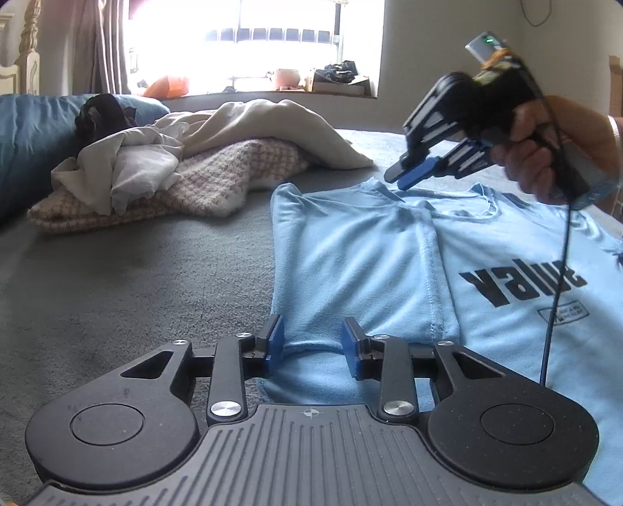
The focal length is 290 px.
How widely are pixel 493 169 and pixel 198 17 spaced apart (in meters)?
2.33

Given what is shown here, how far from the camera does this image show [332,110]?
1.54 metres

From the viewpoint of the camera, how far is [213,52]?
177.3 cm

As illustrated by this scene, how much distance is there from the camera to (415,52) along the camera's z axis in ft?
4.44

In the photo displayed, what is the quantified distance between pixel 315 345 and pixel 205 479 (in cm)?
11.4

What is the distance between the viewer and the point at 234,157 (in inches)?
13.36

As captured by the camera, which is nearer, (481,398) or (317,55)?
(481,398)

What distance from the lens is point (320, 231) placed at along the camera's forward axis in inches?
10.28

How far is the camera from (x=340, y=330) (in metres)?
0.16

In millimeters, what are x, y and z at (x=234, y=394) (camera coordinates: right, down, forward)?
(-20, 36, 68)

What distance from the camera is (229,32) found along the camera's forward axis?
1.71 meters

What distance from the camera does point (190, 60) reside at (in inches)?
69.09

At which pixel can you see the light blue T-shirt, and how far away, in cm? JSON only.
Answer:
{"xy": [389, 265], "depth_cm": 22.2}

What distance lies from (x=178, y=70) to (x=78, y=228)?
2223 millimetres

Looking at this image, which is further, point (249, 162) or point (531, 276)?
point (249, 162)

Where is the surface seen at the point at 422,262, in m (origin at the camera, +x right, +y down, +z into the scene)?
(0.089, 0.005, 0.226)

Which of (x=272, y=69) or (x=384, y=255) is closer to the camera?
(x=384, y=255)

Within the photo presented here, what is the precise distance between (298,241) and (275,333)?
13.2 cm
